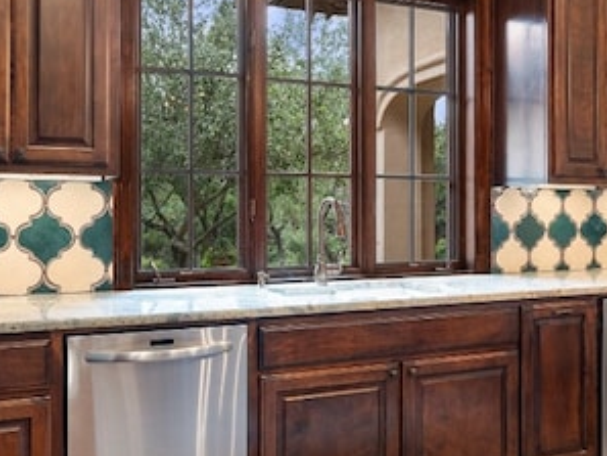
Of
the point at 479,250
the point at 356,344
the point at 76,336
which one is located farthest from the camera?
the point at 479,250

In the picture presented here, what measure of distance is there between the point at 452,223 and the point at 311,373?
4.95 ft

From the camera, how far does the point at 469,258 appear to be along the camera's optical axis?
3629mm

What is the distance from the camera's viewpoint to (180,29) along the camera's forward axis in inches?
115

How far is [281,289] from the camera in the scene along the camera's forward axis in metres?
2.90

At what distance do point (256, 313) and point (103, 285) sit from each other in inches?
30.6

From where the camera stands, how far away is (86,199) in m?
2.70

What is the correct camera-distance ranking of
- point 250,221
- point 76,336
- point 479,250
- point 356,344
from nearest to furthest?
point 76,336
point 356,344
point 250,221
point 479,250

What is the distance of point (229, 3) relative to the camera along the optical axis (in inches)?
119

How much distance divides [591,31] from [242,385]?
2.48 m

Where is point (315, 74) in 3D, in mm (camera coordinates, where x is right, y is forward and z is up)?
(54, 3237, 755)

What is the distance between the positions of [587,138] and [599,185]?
10.5 inches

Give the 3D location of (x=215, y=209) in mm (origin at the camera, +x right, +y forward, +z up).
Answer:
(-411, 3019, 86)

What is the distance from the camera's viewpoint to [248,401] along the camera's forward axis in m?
2.37

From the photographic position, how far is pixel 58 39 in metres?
2.27

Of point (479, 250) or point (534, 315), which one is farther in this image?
point (479, 250)

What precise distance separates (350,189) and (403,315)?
0.87m

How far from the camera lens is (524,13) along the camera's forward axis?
341 centimetres

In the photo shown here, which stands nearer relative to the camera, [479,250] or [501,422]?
[501,422]

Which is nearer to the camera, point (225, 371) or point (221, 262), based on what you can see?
point (225, 371)

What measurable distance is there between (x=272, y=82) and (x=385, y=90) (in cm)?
64

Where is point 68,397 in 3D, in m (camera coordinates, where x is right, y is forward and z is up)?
(-0.76, 2.09, -0.55)

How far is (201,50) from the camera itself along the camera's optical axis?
2969 mm
